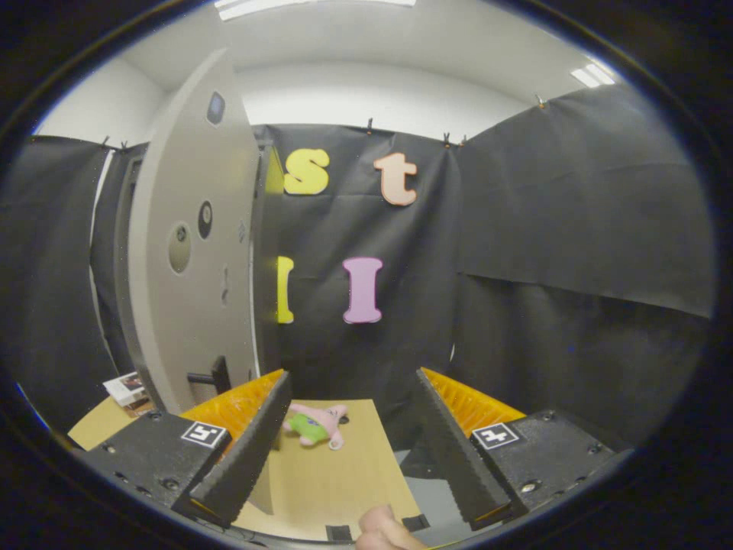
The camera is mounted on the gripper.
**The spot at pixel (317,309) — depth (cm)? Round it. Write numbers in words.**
One hundred two centimetres

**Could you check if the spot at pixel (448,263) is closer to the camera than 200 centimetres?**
Yes

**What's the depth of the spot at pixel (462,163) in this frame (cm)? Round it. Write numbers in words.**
One hundred centimetres

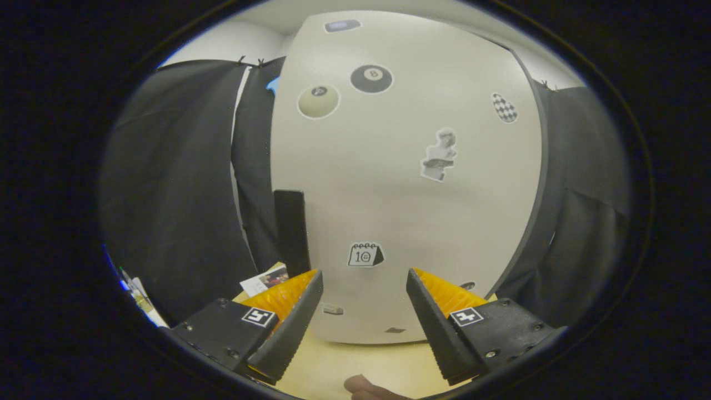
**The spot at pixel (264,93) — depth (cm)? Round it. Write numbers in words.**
Seventy-three centimetres

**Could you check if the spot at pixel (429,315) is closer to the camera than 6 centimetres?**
No

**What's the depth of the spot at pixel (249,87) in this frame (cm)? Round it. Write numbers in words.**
Seventy-three centimetres

